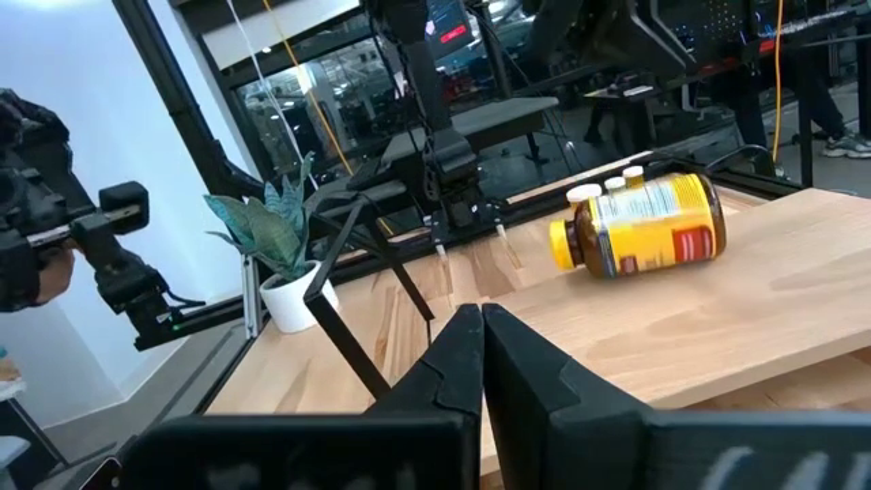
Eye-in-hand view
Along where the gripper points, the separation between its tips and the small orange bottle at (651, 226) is 0.25 metres.
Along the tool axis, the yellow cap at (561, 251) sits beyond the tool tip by 0.29 metres.
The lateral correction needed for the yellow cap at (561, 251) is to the right.
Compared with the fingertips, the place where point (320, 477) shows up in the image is lower.
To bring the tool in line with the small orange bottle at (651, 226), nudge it right.
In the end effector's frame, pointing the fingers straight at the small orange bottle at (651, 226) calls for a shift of 0.16 metres to the right and 0.06 metres down.
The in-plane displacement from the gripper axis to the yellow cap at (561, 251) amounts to 0.10 metres to the right and 0.10 metres down.
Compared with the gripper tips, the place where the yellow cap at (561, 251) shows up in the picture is higher.
